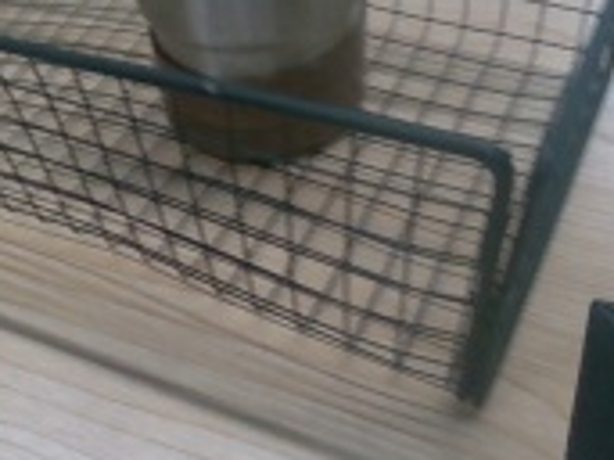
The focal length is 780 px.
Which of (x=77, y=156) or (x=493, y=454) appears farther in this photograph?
(x=77, y=156)

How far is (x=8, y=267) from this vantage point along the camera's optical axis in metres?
0.230

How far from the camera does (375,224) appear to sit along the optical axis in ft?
0.774

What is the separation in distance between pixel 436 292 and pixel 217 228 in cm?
6.8

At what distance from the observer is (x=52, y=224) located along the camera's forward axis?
9.57 inches

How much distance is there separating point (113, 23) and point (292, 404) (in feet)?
0.657

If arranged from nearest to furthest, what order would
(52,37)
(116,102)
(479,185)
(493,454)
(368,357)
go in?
(493,454) < (368,357) < (479,185) < (116,102) < (52,37)

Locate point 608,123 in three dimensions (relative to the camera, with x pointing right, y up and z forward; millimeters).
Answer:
(94, 33, 265)

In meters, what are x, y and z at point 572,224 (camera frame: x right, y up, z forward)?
(0.074, 0.001, 0.234)

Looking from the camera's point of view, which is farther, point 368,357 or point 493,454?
point 368,357

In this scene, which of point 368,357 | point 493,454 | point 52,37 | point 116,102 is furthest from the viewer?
point 52,37

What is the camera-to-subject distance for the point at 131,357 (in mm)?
206

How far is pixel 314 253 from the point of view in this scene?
0.228 meters

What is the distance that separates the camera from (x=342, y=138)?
10.37 inches

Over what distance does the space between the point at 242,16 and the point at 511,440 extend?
132 mm

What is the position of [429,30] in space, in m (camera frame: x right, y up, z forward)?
(0.044, 0.073, 0.305)

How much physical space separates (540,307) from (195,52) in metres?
0.121

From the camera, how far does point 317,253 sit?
0.747 feet

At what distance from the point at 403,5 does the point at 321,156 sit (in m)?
0.093

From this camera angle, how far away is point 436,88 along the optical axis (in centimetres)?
28.0

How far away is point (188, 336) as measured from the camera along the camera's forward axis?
0.210m

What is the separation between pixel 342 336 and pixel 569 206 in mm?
81

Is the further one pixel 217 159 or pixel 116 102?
pixel 116 102
